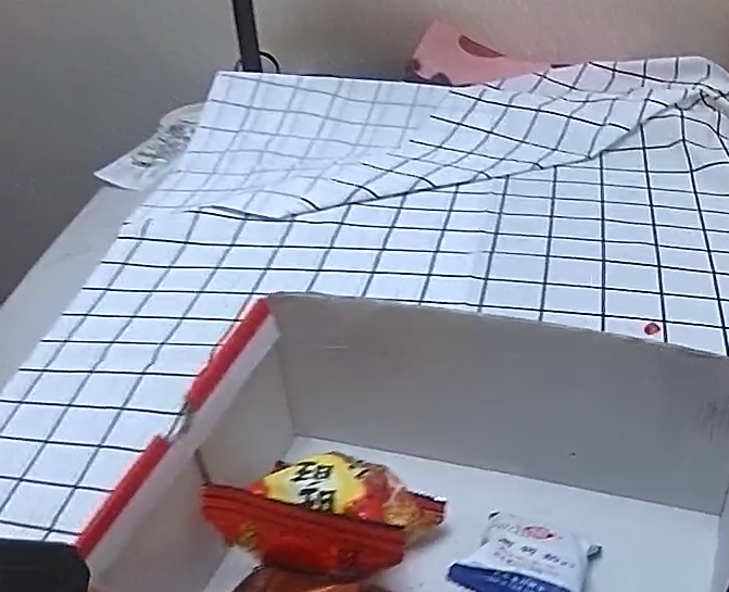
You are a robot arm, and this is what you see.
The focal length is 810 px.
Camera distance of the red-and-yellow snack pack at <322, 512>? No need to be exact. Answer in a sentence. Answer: The scene depth at the red-and-yellow snack pack at <322, 512> is 38 cm.
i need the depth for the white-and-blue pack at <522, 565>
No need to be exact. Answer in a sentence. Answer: The white-and-blue pack at <522, 565> lies at roughly 38 cm from the camera.
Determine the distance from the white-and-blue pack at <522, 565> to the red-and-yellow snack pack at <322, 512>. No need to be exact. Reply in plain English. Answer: Straight-line distance, the white-and-blue pack at <522, 565> to the red-and-yellow snack pack at <322, 512>: 10 cm.
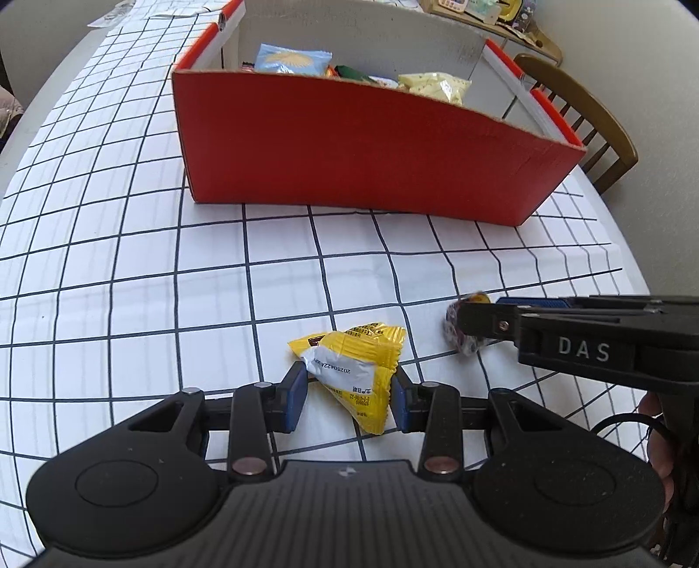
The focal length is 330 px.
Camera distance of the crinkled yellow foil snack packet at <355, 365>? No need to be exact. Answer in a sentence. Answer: The scene depth at the crinkled yellow foil snack packet at <355, 365> is 14 cm.
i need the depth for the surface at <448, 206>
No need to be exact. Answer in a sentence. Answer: The surface at <448, 206> lies at roughly 25 cm from the camera.
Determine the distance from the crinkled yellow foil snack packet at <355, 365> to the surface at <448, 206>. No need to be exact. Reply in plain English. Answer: Straight-line distance, the crinkled yellow foil snack packet at <355, 365> to the surface at <448, 206>: 16 cm.
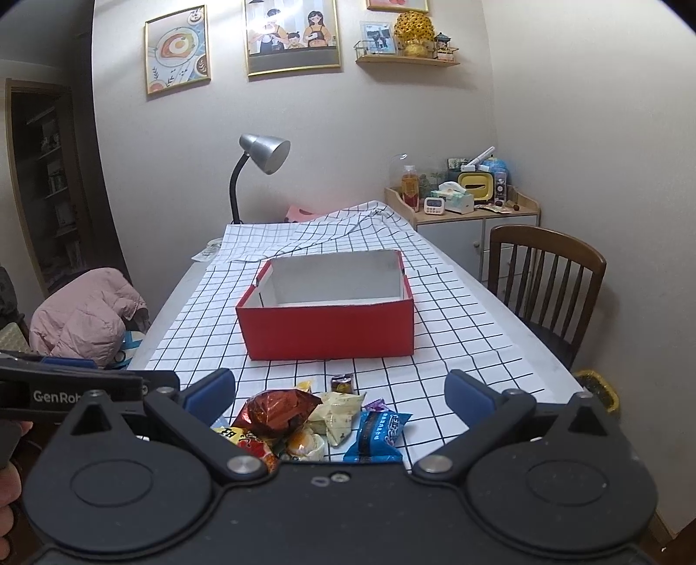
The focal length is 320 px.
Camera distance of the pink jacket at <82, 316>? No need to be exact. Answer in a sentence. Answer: The scene depth at the pink jacket at <82, 316> is 91 cm.
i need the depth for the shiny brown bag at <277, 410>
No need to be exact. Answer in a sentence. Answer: The shiny brown bag at <277, 410> lies at roughly 35 cm from the camera.
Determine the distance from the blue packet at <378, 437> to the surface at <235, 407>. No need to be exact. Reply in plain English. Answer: Straight-line distance, the blue packet at <378, 437> to the surface at <235, 407>: 23 cm.
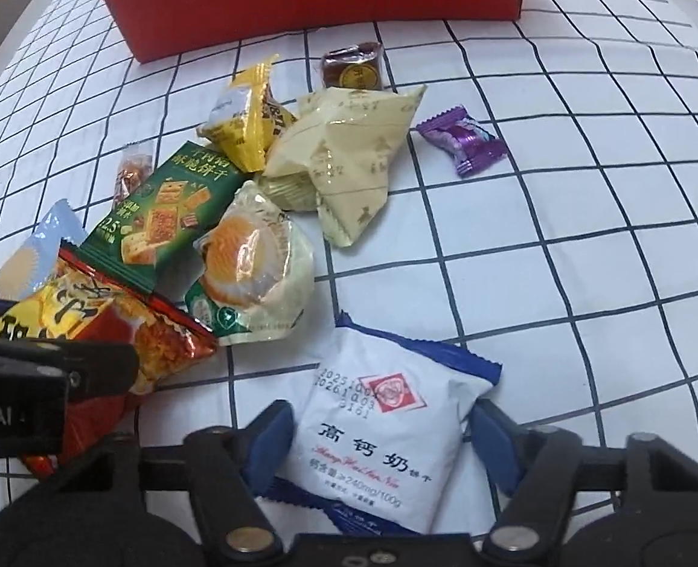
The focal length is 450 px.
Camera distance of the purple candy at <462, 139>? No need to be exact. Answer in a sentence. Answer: The scene depth at the purple candy at <462, 139> is 21 cm.
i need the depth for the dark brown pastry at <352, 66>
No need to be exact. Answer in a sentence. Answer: The dark brown pastry at <352, 66> lies at roughly 21 cm from the camera.
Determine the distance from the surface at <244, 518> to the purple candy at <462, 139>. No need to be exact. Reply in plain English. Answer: Straight-line distance, the surface at <244, 518> to the purple candy at <462, 139>: 19 cm.
